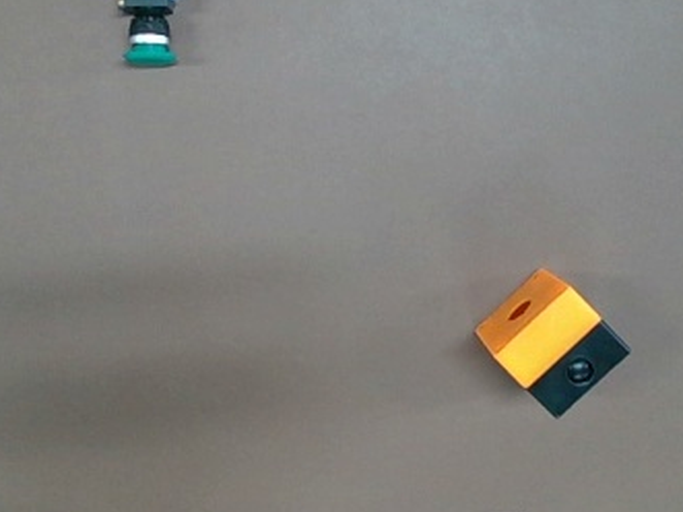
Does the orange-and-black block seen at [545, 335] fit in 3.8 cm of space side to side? No.
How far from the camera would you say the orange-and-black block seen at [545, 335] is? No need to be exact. Approx. 55 cm.
